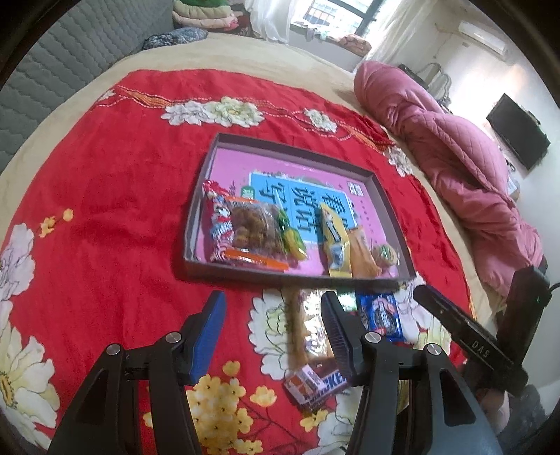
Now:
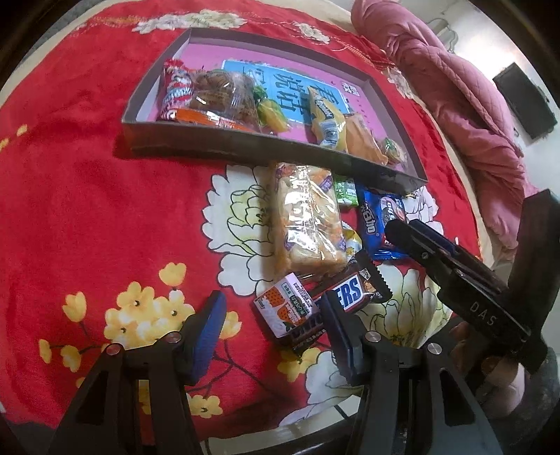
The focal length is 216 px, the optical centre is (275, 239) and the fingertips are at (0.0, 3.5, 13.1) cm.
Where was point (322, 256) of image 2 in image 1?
[328, 354]
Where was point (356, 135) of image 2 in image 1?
[357, 250]
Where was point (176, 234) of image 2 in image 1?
[231, 342]
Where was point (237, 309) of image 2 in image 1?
[274, 388]
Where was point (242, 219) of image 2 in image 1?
[275, 330]
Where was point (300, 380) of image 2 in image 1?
[314, 430]
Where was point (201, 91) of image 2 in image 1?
[241, 229]
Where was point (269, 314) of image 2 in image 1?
[294, 390]
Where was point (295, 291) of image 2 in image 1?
[309, 377]
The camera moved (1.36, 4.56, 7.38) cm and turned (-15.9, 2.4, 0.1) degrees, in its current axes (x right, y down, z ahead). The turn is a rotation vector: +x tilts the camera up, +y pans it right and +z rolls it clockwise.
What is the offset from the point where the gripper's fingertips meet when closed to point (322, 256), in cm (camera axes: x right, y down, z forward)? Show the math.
In image 1: (328, 354)
Lens distortion: too large to triangulate
Depth by eye ≈ 13.4 cm
Right of the camera = (x - centre x) · depth / focal length = (322 - 275) · 13.4 / 216 = 2.9 cm
Down from the camera = (y - centre y) · depth / focal length = (256 - 239) · 13.4 / 216 = 1.1 cm
From the fingertips = (right, down, depth) - fingertips = (2.9, 1.1, 13.4) - (0.0, 3.5, 13.1) = (2.9, -2.4, 0.3) cm
Between the fingers? no
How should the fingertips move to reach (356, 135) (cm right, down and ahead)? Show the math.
In image 1: (357, 250)
Lens distortion: too large to triangulate
Depth by eye ≈ 18.7 cm
Right of the camera ≈ 8.0 cm
Down from the camera ≈ -10.4 cm
From the fingertips = (right, down, depth) - fingertips = (8.0, -10.4, 18.7) - (0.0, 3.5, 13.1) = (8.0, -13.9, 5.6) cm
Between the fingers? no
